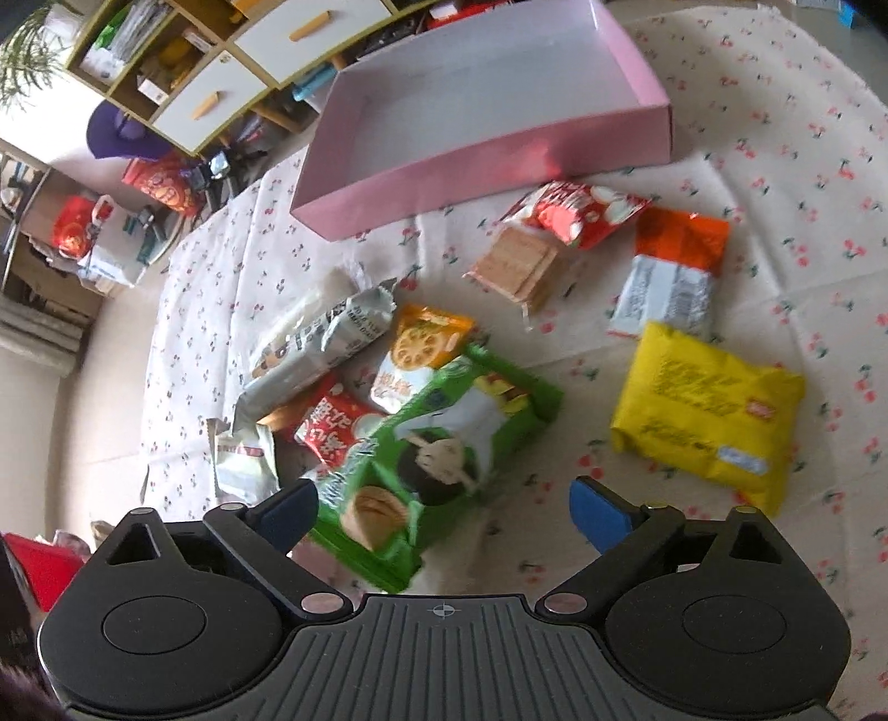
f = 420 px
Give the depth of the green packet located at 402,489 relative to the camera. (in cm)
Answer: I'd estimate 15.8 centimeters.
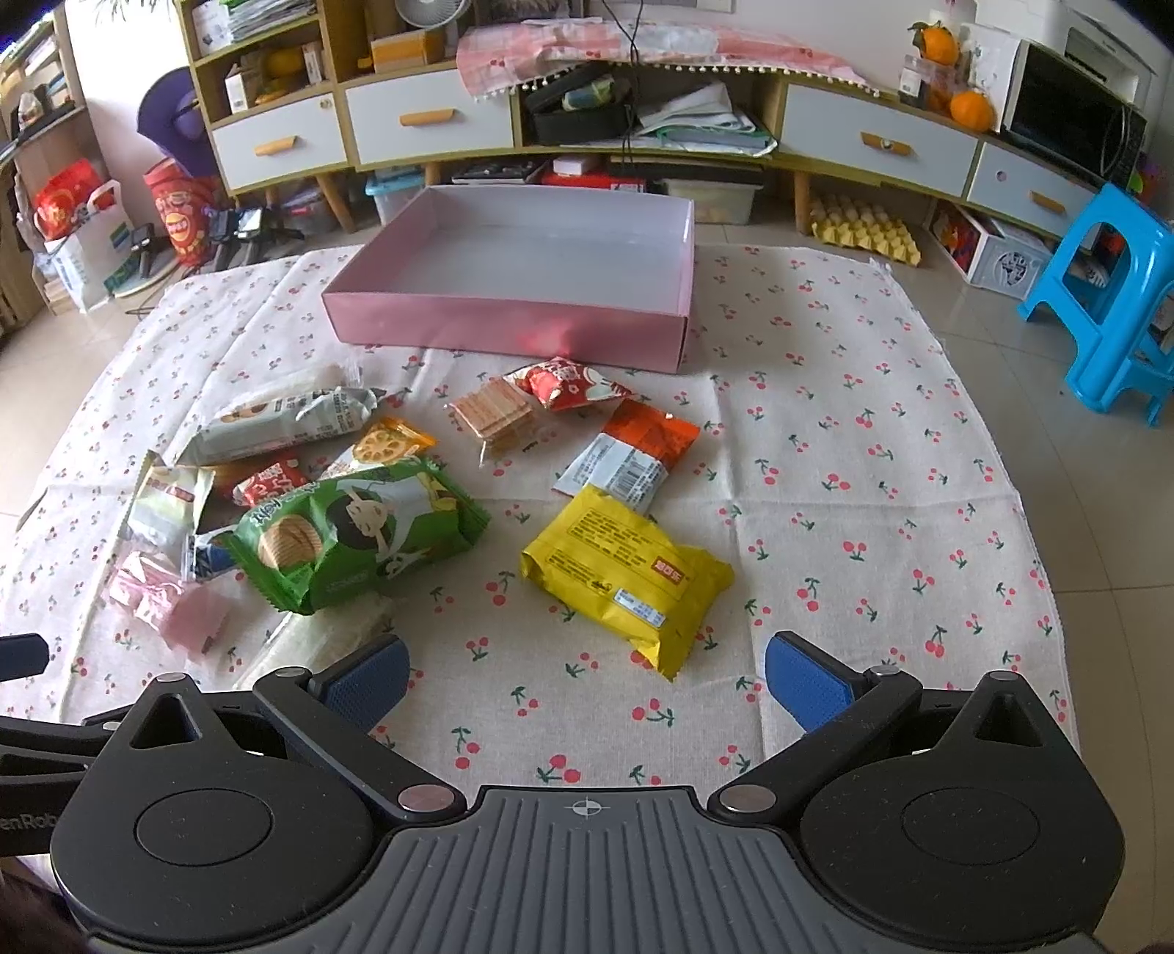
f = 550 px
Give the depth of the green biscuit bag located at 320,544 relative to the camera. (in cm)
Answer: I'd estimate 21.2 centimeters.
